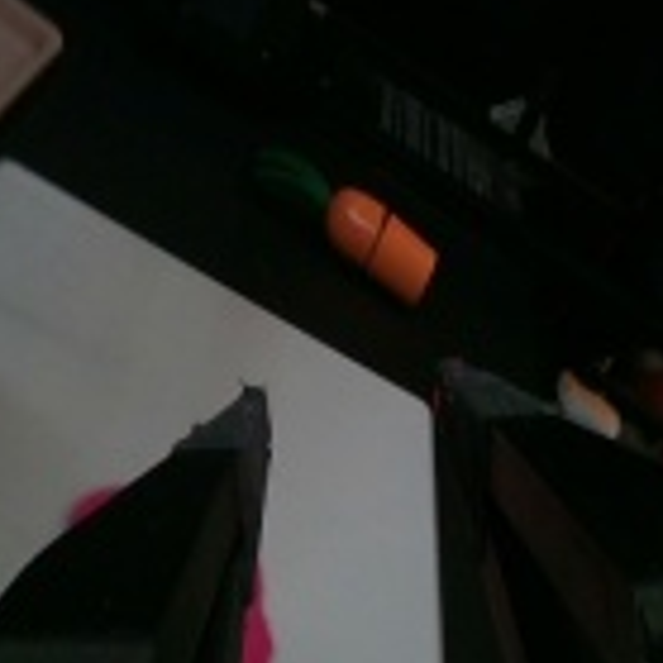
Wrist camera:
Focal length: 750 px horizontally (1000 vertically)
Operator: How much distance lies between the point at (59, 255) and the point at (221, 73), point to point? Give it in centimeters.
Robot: 23
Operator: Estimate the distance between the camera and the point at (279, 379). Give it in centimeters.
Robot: 41
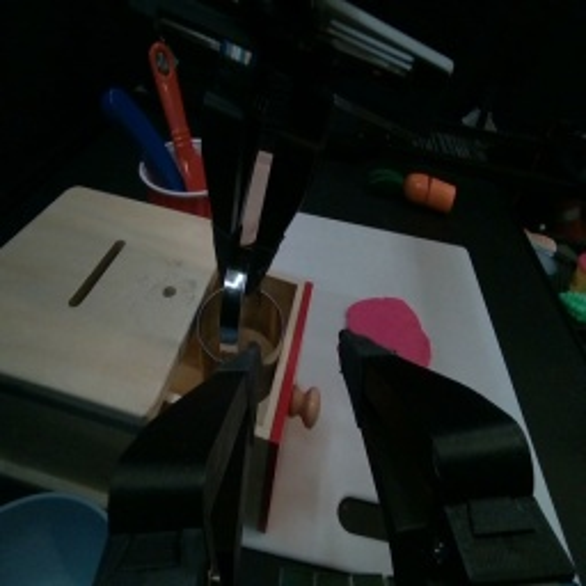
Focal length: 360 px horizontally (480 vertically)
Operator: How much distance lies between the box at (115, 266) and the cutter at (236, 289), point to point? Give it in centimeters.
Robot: 11
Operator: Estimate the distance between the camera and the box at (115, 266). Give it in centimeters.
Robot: 24
